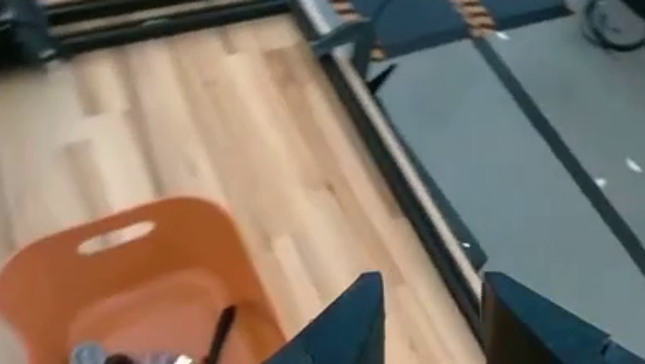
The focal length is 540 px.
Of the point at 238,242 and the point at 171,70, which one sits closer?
the point at 238,242

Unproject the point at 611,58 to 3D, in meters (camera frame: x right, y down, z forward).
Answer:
(1.238, -0.532, 2.195)

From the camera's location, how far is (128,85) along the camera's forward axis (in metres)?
0.697

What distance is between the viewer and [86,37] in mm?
713

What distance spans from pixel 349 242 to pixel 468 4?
1944 mm

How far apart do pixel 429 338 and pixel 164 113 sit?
40.9 centimetres

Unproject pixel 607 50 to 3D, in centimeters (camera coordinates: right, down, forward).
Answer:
(123.5, -57.3, 221.8)

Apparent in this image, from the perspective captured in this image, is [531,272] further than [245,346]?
Yes

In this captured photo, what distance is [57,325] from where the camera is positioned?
19.94 inches

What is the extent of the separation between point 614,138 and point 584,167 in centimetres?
22.9

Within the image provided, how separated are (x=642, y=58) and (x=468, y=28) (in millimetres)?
800

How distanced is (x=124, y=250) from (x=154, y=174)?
14.3 centimetres

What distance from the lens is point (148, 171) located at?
63.3 centimetres

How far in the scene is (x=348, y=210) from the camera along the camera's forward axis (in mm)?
632

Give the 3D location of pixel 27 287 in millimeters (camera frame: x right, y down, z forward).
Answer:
(-238, 86, 464)

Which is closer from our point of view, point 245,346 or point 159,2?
point 245,346

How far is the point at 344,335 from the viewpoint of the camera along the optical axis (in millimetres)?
75

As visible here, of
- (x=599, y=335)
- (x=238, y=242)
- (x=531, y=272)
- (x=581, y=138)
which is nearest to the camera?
(x=599, y=335)

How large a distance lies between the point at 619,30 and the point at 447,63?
892 mm

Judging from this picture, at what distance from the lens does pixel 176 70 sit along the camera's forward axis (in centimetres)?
71.9

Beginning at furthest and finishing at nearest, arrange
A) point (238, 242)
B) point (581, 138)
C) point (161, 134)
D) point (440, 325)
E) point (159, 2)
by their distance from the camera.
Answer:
point (581, 138) → point (159, 2) → point (161, 134) → point (440, 325) → point (238, 242)

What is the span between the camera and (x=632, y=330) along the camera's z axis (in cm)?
153.4

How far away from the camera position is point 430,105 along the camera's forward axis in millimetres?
1925
